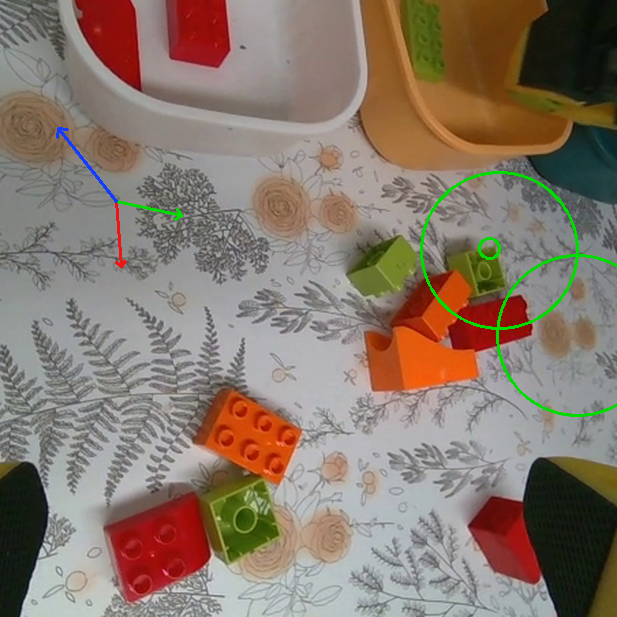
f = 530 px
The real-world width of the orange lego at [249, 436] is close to 1.3 in.
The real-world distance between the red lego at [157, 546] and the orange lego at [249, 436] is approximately 2.6 in.
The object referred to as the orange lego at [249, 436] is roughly 2.0 in long.
